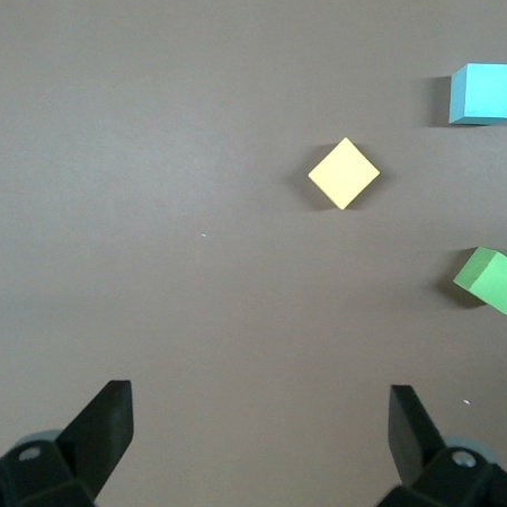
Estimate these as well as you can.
Looking from the camera, should the label 'the cube near (344, 174) is on the right of the green block near (491, 276)' be rejected?
a) no b) yes
b) yes

Suppose wrapping paper unrolled sideways across the frame reached the cube near (344, 174) first and the green block near (491, 276) second. Which edge, right or left, did it start at?
a) right b) left
b) left

